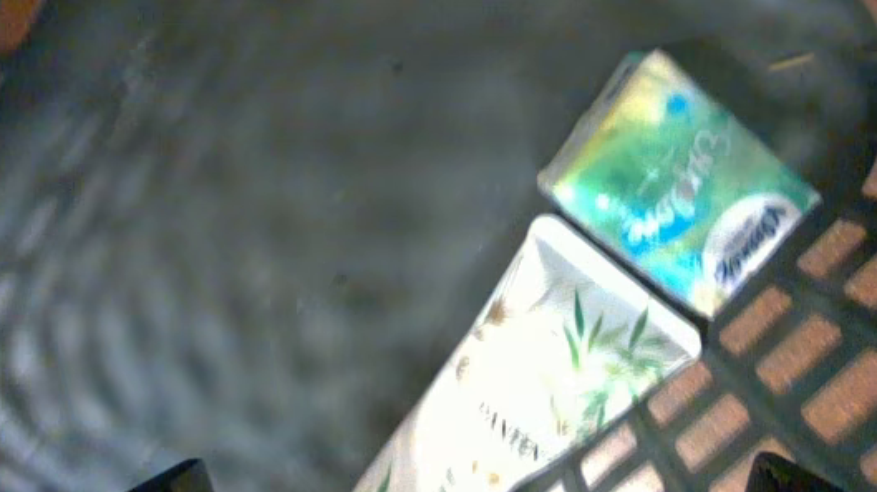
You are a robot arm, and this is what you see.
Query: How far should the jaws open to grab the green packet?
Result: Around 0.053 m.
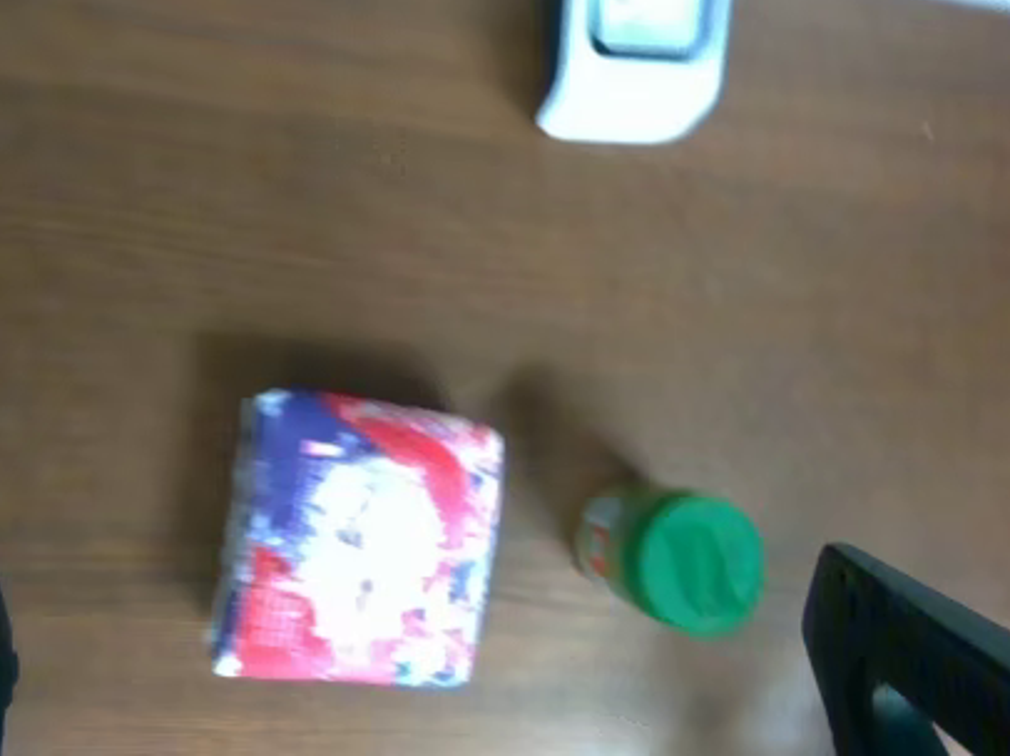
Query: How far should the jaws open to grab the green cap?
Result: Around 0.069 m.
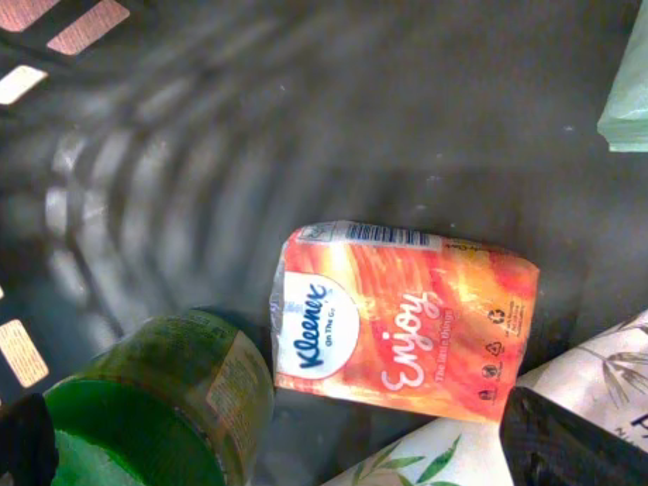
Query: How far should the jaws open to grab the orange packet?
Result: Around 0.078 m.
